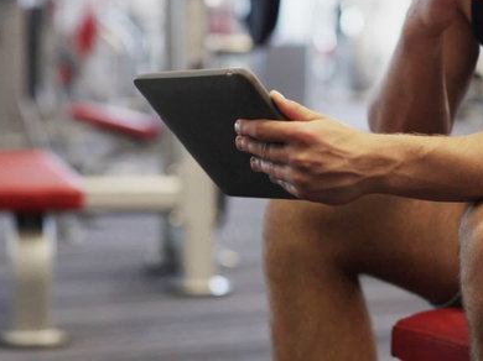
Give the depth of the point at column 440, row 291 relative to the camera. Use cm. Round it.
I'd say 220 cm.

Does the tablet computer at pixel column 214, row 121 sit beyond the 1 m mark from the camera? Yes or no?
yes

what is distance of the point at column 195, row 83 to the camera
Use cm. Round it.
188 cm, roughly.

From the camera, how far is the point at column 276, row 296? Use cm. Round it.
Looks like 217 cm.

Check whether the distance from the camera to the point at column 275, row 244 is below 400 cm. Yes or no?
yes

